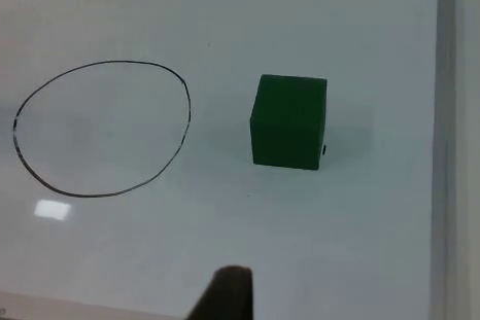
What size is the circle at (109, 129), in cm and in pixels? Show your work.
Actual size ≈ 14.1 cm
Edge pixels: (13, 129), (186, 129)
Size in pixels = 186 - 13 = 173 px
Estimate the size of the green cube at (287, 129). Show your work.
Actual size ≈ 6.6 cm
Edge pixels: (285, 166), (290, 76)
Size in pixels = sqrt((290 - 285)^2 + (166 - 76)^2) = 90 px
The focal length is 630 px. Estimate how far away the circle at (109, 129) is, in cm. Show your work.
Depth = focal length * actual size / size in pixels = 630 * 14.1 / 173 = 51.3 cm
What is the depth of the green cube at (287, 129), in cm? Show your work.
Depth = focal length * actual size / size in pixels = 630 * 6.6 / 90 = 46.2 cm
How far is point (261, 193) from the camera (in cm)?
45.1
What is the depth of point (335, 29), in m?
0.565
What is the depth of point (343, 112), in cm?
49.9
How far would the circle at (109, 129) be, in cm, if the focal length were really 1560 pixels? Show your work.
Depth = focal length * actual size / size in pixels = 1560 * 14.1 / 173 = 127.1 cm
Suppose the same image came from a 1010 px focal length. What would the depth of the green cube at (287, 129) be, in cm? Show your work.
Depth = focal length * actual size / size in pixels = 1010 * 6.6 / 90 = 74.1 cm
